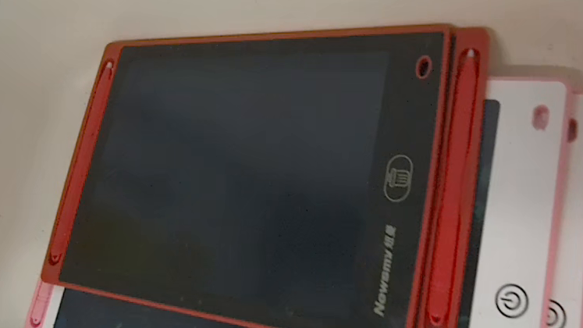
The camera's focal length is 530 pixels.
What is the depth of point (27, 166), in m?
0.340
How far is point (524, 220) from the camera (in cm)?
21.9
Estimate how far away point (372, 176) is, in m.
0.247
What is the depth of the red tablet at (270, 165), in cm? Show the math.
Physical size ~ 14.5 cm
Edge pixels: (245, 325), (292, 34)
Size in the image = sqrt((292 - 245)**2 + (325 - 34)**2) = 295 px
Distance = focal length * physical size / size in the image = 530 * 14.5 / 295 = 26.1 cm
